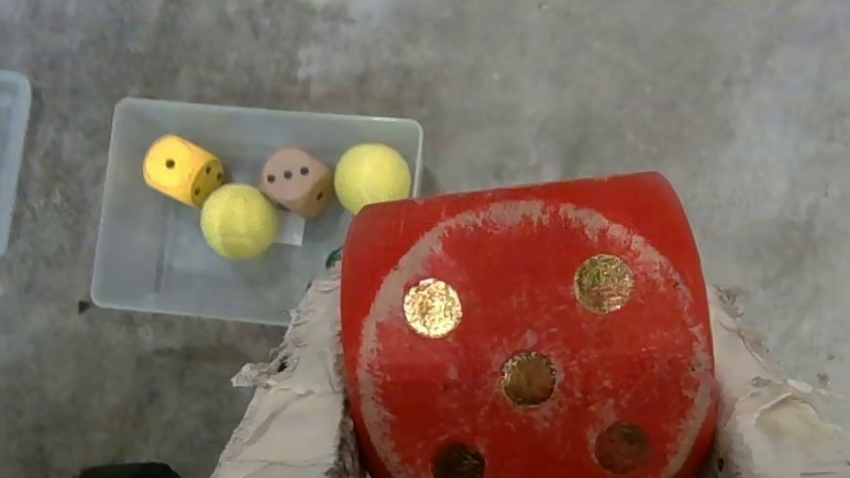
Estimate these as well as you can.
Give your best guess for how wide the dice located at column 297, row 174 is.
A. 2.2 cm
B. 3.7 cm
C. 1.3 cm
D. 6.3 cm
D. 6.3 cm
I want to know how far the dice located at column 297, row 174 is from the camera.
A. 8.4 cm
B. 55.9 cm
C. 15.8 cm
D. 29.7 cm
B. 55.9 cm
